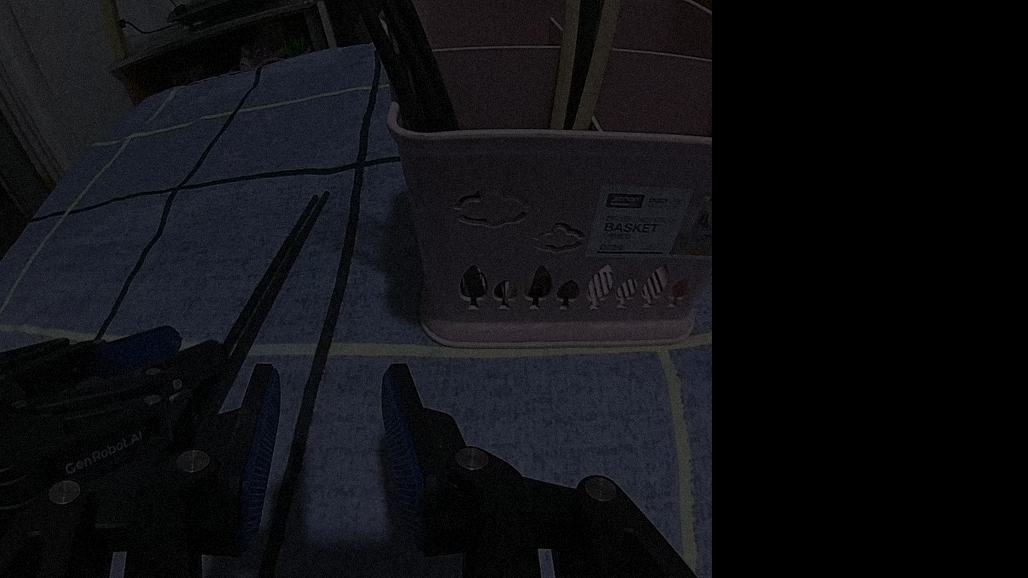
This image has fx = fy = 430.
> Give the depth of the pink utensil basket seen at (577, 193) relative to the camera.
12.8 centimetres.
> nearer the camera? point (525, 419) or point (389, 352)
Point (525, 419).
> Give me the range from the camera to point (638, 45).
15.2 centimetres.
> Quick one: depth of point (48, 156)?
108.1 centimetres.
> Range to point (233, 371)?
21.5 centimetres.
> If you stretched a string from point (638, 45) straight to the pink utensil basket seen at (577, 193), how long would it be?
11.0 centimetres.
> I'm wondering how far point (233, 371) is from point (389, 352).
8.1 centimetres.
